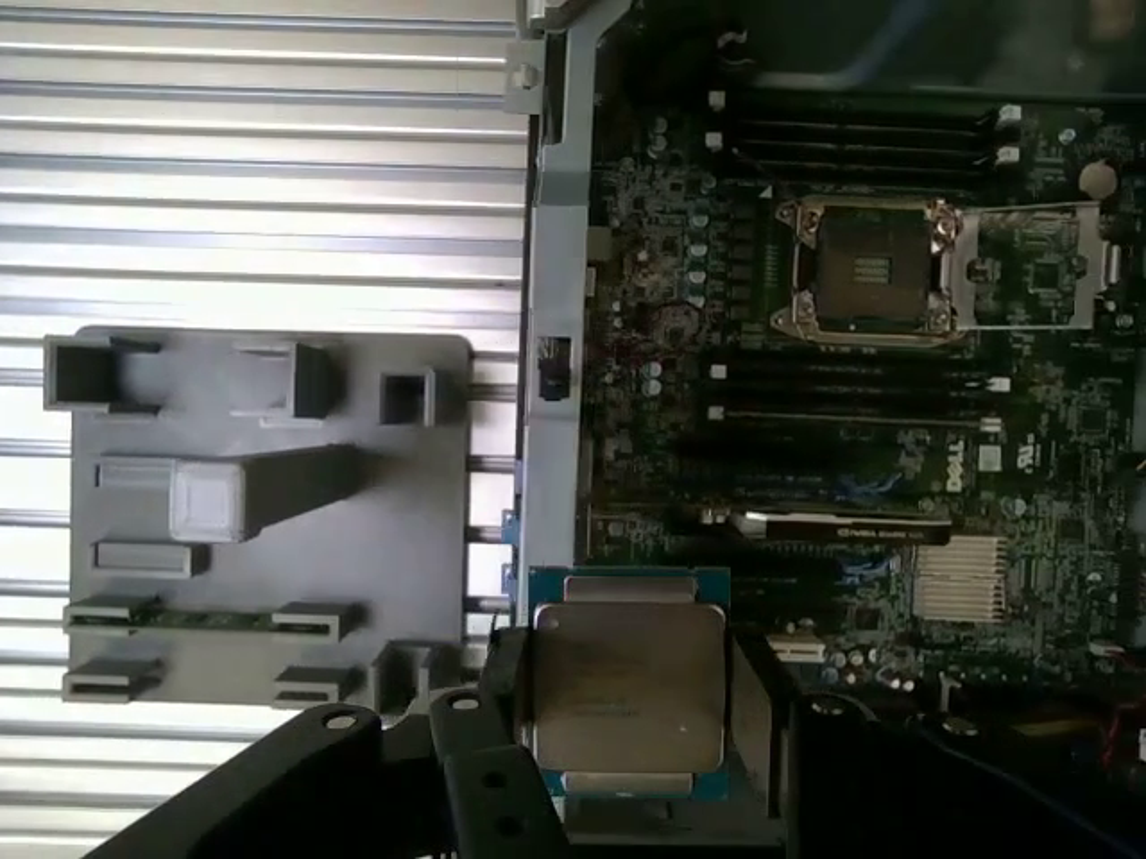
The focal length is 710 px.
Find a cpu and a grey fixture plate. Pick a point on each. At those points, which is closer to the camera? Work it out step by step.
Cpu: pixel (625, 688), depth ~ 15.7 cm
Grey fixture plate: pixel (271, 519), depth ~ 27.7 cm
Compare the depths: 15.7 < 27.7
Closer to the camera: cpu
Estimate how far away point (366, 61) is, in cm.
38.4
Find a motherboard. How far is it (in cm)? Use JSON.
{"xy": [806, 450], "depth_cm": 36.9}
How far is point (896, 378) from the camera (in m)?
0.37
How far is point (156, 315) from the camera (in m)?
0.39
